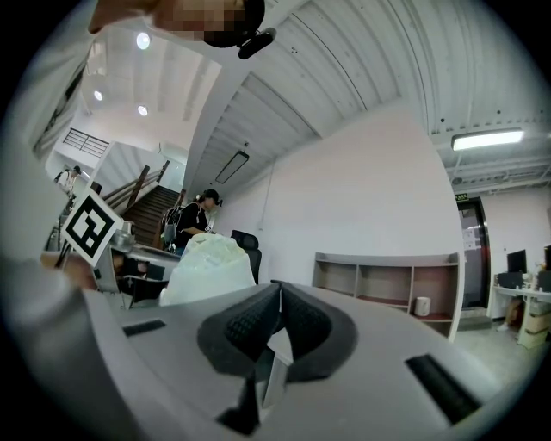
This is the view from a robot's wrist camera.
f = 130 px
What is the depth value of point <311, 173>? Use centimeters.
140
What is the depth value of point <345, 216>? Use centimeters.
97
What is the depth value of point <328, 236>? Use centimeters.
103
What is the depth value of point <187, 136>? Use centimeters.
334
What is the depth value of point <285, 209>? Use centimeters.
154
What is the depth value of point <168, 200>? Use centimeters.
425
